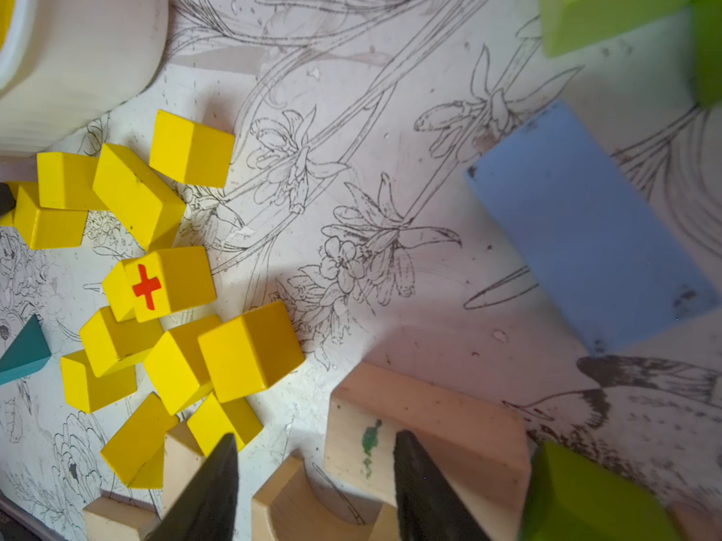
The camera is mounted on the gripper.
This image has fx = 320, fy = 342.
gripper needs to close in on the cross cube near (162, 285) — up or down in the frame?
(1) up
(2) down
1
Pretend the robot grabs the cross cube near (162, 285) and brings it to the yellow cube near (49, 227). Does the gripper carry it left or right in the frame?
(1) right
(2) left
2
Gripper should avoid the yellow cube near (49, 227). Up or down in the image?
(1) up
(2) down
2
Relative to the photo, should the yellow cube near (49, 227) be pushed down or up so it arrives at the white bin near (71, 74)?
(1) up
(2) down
1
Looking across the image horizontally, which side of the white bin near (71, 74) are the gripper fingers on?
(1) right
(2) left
1
